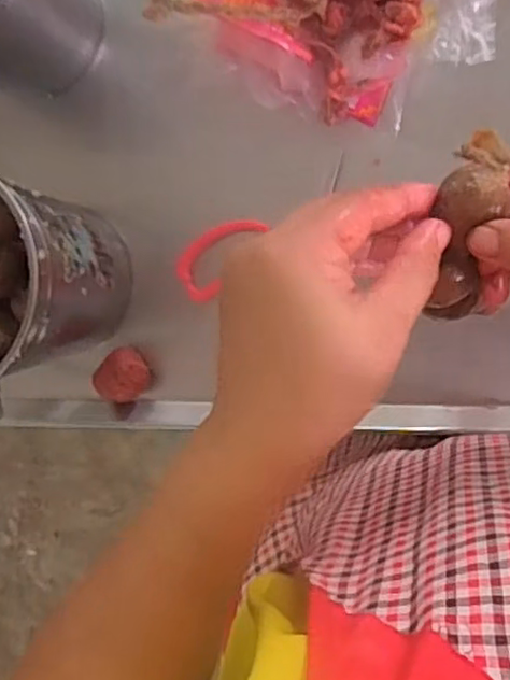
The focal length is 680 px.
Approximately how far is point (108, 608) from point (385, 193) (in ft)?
0.642

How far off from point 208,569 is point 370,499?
0.377ft

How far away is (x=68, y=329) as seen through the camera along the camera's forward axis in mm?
425

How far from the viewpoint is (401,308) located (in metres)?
0.243

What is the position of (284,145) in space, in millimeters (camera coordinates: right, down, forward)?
(21, -136, 464)

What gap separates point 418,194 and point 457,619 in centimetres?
15.7

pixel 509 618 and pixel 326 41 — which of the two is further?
pixel 326 41

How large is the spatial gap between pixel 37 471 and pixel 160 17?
3.912 feet

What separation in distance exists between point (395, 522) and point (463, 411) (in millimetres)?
138

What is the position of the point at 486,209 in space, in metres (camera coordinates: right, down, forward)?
(0.094, -0.053, 0.266)

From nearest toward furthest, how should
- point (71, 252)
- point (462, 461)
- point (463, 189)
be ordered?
1. point (463, 189)
2. point (462, 461)
3. point (71, 252)

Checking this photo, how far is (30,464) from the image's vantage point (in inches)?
56.95

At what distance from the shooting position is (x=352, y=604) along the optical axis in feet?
0.855

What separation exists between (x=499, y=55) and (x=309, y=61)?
124 millimetres

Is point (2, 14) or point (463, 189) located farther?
point (2, 14)

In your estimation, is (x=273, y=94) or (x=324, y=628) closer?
(x=324, y=628)

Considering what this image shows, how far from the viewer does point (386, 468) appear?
0.386 metres

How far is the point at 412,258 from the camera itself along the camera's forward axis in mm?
255

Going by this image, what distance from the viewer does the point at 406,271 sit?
9.83 inches

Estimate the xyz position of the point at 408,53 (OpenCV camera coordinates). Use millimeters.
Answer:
(98, -183, 413)

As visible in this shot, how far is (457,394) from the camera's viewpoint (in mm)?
492

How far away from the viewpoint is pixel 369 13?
41.2 cm

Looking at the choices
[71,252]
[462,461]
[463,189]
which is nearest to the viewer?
[463,189]
